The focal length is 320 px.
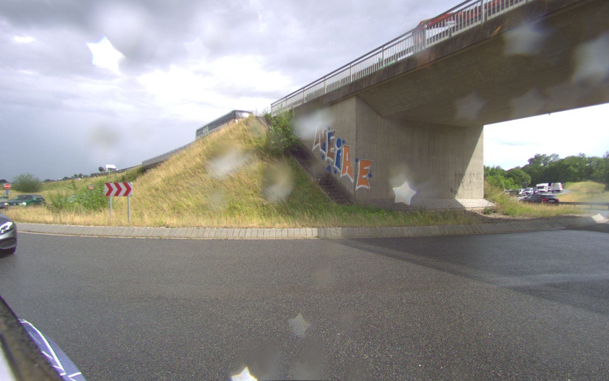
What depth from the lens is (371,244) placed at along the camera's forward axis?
8.46m

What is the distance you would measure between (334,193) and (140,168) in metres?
57.9

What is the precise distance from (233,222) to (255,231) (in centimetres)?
142

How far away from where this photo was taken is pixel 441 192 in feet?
62.6

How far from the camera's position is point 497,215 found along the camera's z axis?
740 inches

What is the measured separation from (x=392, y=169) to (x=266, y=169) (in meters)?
6.75

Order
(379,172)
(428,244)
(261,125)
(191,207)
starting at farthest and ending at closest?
(261,125) → (379,172) → (191,207) → (428,244)

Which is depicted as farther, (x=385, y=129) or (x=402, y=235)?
(x=385, y=129)

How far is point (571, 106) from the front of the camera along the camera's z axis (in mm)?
15428

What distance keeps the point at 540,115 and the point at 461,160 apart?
15.1ft

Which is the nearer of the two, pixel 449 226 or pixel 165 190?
pixel 449 226

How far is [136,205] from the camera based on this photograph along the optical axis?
15.4 metres

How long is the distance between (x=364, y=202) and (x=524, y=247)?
26.7ft

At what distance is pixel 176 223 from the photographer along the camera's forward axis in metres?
10.6

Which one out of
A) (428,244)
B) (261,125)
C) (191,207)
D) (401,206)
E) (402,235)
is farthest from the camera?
(261,125)

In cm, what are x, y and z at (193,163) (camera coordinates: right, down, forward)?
(-652, -156, 1938)

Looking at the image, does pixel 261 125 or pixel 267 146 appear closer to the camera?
pixel 267 146

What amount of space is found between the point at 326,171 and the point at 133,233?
34.7ft

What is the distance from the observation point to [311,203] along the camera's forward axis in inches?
555

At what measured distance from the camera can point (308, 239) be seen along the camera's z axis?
29.6 feet

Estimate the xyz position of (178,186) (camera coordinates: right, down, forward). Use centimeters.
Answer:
(-620, -14, 1620)

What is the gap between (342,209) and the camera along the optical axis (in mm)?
13890

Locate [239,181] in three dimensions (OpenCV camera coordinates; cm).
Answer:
(-299, -38, 1556)
